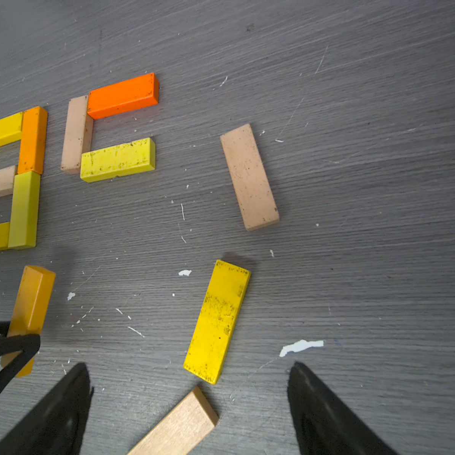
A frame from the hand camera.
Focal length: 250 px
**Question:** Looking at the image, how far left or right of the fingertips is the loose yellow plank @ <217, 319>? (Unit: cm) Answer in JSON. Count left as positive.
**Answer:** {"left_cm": -1.8}

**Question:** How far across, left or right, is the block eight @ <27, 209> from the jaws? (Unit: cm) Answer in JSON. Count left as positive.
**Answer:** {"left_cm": 21.1}

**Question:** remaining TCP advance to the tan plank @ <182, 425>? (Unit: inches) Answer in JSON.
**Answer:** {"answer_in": 2.3}

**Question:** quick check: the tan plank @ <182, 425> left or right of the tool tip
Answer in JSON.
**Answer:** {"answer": "left"}

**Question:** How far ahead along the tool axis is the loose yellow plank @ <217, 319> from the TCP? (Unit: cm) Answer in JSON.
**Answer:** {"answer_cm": 9.8}

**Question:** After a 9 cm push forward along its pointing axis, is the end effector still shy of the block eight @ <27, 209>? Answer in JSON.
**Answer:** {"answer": true}

